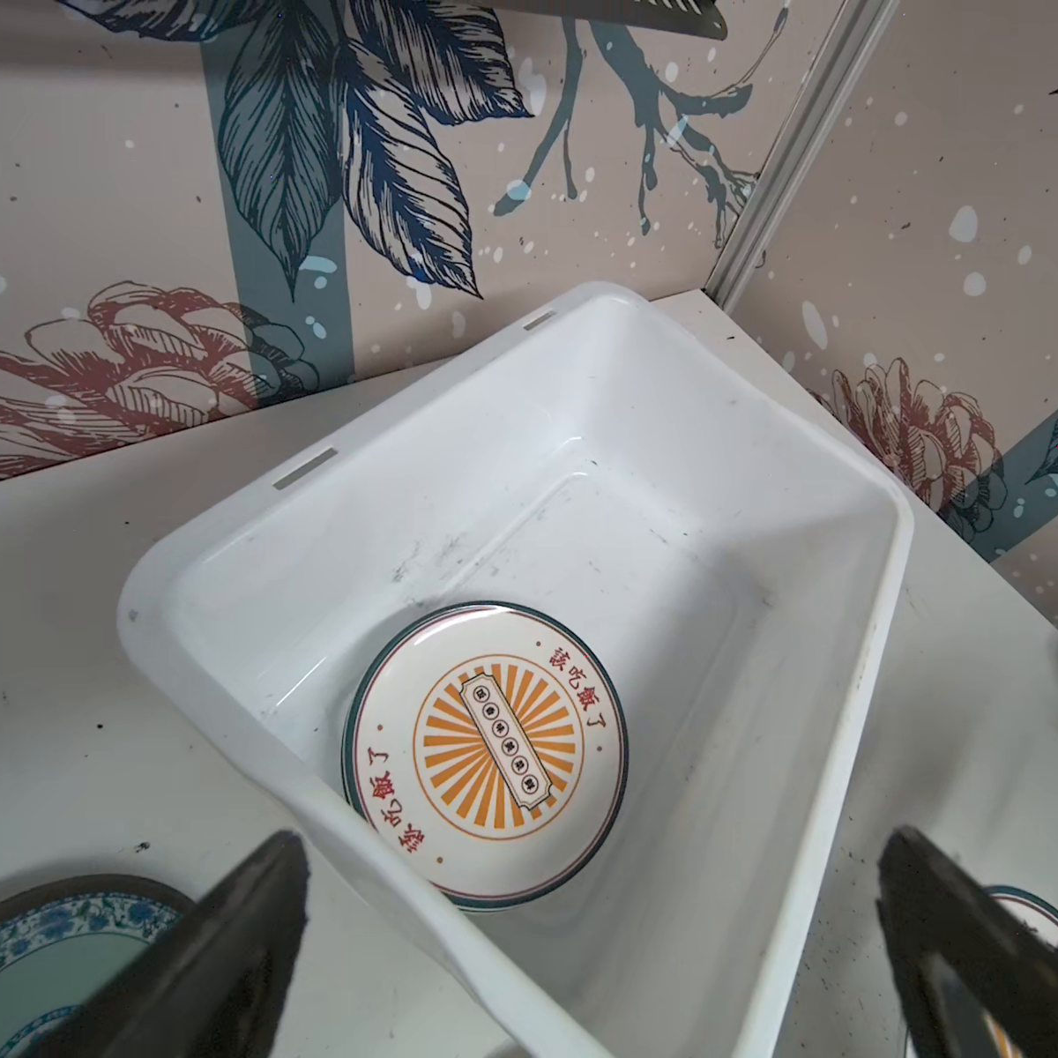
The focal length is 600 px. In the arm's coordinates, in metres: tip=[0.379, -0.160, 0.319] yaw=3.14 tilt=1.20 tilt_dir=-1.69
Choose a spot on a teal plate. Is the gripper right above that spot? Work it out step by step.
Teal plate: pixel (16, 967)
Where the gripper would land: (453, 978)
Offset right in the picture: about -0.184 m
Offset up in the picture: about 0.013 m
Picture right, in the arm's axes = (cos(yaw), sin(yaw)) = (cos(3.14), sin(3.14)) = (-1.000, 0.002)
Picture up, in the arm's axes = (-sin(yaw), cos(yaw)) = (-0.002, -1.000)
Move = offset right * picture right + offset up * picture up = -0.184 * (-1.000, 0.002) + 0.013 * (-0.002, -1.000) = (0.184, -0.013) m
Target = tip + move = (0.379, -0.160) + (0.184, -0.013) = (0.563, -0.173) m
Distance to move = sqrt(0.184^2 + (-0.013)^2) = 0.184 m
Lined up (within 0.02 m)? 0.184 >= 0.02, so no
